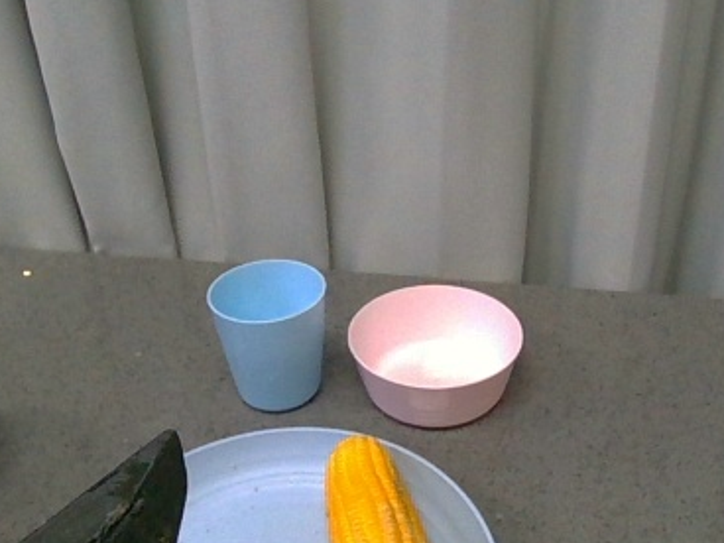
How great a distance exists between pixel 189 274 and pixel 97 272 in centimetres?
8.5

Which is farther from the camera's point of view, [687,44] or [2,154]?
[2,154]

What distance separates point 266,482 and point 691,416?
0.28m

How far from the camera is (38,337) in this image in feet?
2.09

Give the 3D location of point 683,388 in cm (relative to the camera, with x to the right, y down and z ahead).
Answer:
(22.8, 8.3, 53.9)

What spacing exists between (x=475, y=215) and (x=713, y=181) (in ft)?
0.66

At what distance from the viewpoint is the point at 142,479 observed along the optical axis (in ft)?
0.29

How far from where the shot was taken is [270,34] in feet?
1.97

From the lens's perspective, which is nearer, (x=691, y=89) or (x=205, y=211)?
(x=691, y=89)

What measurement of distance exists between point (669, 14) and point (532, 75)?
0.11m

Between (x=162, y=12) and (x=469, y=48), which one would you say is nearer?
(x=469, y=48)

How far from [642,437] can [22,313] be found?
49.7 centimetres

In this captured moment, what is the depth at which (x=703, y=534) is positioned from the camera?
1.407ft

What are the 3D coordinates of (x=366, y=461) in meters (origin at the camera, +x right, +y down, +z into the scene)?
(0.003, 0.105, 0.435)

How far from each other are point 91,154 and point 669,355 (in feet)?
1.65

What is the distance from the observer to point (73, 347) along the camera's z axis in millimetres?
624

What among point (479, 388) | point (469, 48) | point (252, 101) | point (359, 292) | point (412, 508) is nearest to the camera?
point (412, 508)

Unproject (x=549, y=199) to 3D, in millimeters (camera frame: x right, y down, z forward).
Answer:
(162, -62, 664)

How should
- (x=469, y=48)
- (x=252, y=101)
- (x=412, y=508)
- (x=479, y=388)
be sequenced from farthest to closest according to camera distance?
(x=252, y=101)
(x=469, y=48)
(x=479, y=388)
(x=412, y=508)

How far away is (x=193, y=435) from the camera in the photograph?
1.740 ft

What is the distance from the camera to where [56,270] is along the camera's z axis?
72.9 centimetres

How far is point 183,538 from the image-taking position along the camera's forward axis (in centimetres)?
44.7

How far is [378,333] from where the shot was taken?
0.57m
